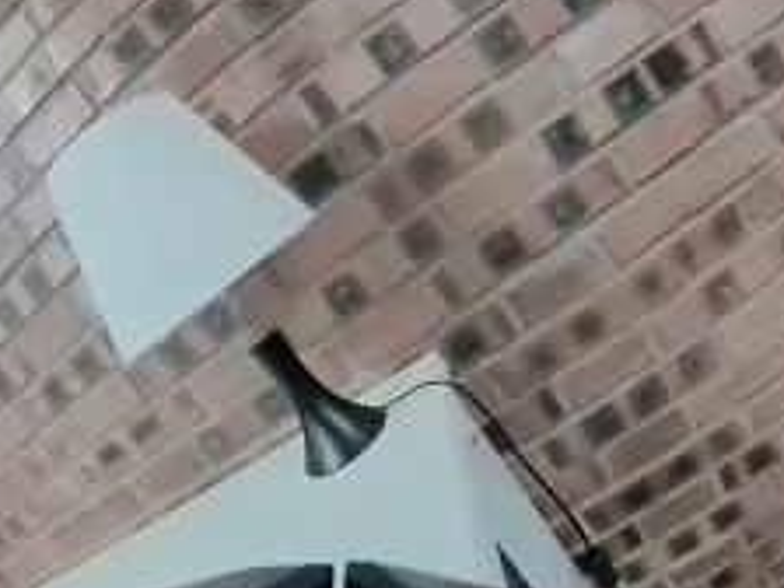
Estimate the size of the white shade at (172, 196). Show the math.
True size ≈ 16.5 cm
Endpoints: (81, 266), (237, 147)
Size in pixels = √((237 − 81)² + (266 − 147)²) = 196 px
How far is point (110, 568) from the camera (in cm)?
64.2
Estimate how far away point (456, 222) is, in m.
0.54
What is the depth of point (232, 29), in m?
0.52
